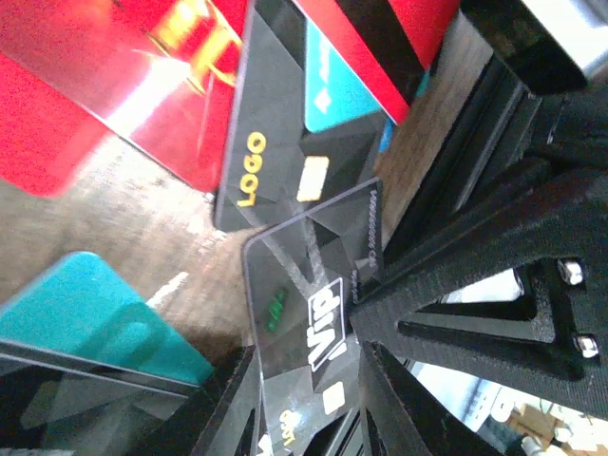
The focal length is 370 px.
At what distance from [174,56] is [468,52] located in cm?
12.5

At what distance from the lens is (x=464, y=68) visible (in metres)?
0.142

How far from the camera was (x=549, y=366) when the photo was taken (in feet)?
0.344

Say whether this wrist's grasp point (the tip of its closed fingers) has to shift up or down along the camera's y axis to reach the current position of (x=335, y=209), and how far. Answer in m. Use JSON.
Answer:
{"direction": "up", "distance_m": 0.041}

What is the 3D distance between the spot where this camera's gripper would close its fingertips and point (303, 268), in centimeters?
2.6

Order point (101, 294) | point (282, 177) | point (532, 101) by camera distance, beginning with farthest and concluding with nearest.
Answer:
point (532, 101)
point (282, 177)
point (101, 294)

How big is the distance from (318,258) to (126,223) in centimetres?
5.9

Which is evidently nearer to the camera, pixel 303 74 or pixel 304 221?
pixel 303 74

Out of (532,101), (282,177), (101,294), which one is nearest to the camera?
(101,294)

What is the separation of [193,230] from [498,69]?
0.175m

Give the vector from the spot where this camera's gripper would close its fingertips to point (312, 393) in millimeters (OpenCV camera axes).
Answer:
(1, 23, 36)

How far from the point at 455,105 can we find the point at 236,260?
11.3 cm

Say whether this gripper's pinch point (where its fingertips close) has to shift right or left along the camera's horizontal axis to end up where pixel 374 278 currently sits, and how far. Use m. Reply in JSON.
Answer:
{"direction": "right", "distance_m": 0.023}

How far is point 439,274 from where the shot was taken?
0.352 feet

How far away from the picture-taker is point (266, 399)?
0.111 meters

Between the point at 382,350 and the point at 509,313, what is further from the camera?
the point at 509,313

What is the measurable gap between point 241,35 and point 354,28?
29mm

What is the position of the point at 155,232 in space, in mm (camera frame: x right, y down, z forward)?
(-27, 0, 65)

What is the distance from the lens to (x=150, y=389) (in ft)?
0.248

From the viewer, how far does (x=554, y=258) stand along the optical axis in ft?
0.322

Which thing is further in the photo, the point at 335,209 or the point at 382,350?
the point at 335,209

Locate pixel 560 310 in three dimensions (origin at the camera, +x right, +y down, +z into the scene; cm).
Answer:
(7.0, 2.2, 10.2)

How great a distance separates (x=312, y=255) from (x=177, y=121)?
5.6cm

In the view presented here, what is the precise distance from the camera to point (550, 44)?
3.79 inches

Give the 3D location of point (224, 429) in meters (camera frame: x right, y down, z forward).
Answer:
(-0.014, 0.034, 0.062)

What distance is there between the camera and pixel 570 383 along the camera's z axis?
0.328ft

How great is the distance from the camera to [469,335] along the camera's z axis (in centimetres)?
11.7
